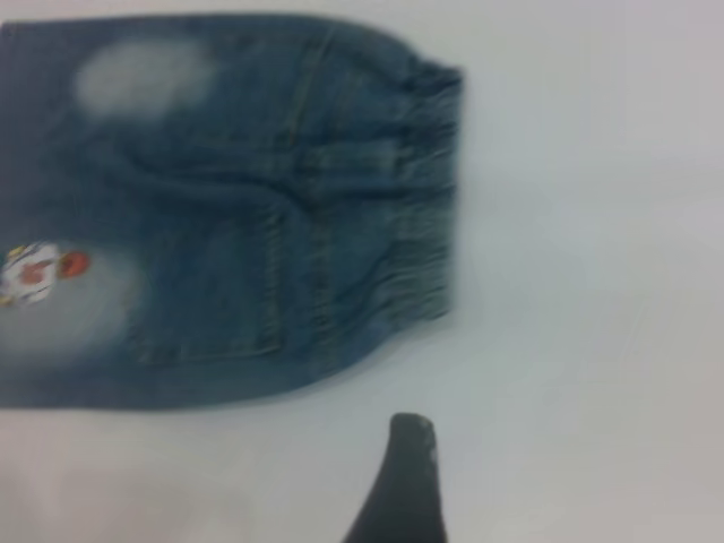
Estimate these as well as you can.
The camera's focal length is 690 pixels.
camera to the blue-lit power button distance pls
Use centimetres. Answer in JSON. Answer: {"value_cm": null}
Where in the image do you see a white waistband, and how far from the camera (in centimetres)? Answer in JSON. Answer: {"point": null, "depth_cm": null}
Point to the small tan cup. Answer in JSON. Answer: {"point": null}
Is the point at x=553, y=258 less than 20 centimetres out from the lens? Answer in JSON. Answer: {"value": false}
